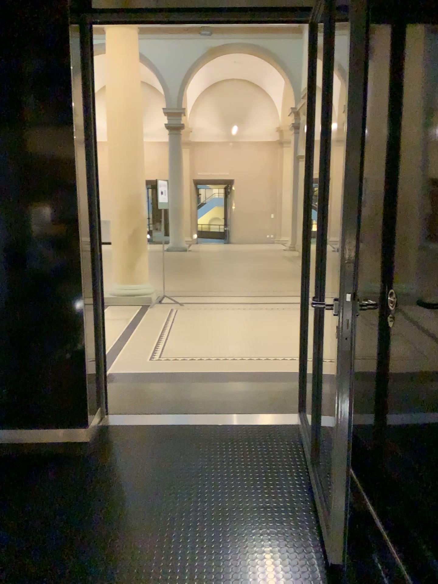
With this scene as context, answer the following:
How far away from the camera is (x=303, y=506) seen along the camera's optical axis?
2367 millimetres

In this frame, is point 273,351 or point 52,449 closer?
point 52,449

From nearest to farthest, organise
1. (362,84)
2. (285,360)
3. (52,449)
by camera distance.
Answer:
(362,84), (52,449), (285,360)

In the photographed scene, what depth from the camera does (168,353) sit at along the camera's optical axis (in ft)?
15.1

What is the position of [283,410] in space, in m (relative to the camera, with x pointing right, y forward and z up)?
(0.45, 3.39, -0.87)

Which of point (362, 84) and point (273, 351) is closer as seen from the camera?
point (362, 84)

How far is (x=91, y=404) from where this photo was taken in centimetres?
297

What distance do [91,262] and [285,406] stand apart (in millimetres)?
1678

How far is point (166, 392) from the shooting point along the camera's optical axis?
12.3ft

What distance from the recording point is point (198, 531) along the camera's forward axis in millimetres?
2209

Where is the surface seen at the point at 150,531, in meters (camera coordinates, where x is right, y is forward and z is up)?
(-0.31, 2.21, -1.12)

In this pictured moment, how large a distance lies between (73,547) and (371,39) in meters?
2.53

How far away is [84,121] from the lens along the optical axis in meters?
2.97

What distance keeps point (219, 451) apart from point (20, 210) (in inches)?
71.1

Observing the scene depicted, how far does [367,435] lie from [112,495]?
1.41 meters

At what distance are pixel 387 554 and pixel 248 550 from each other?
58 centimetres

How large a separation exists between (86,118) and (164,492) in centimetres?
221

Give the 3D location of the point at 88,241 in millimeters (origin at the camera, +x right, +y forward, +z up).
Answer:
(-830, 3123, 282)

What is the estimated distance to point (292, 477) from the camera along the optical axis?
260 cm

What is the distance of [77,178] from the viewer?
9.76 feet

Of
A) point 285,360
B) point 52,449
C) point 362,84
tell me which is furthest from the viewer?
point 285,360

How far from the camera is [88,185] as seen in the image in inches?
121
